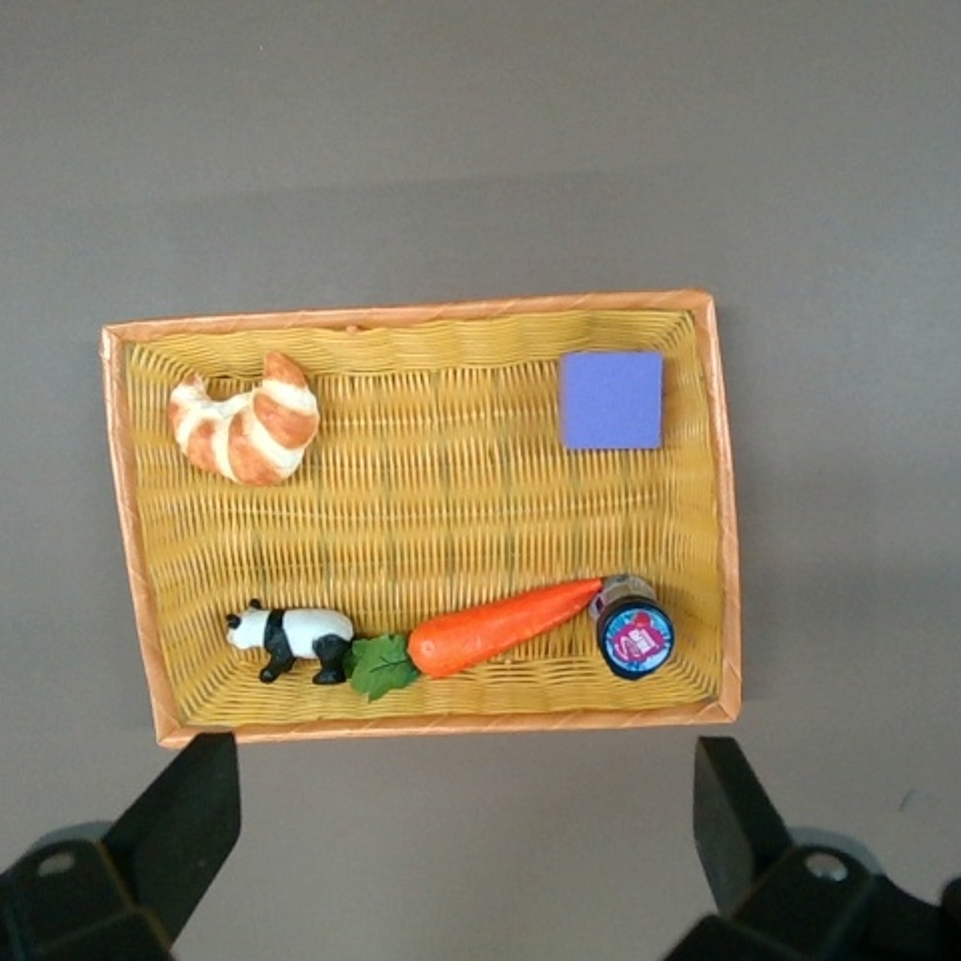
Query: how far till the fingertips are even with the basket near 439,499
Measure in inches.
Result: 15.7in
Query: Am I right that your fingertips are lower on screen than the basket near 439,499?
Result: yes
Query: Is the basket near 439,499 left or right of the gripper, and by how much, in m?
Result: left by 0.045m
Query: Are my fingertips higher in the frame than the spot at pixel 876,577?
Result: no
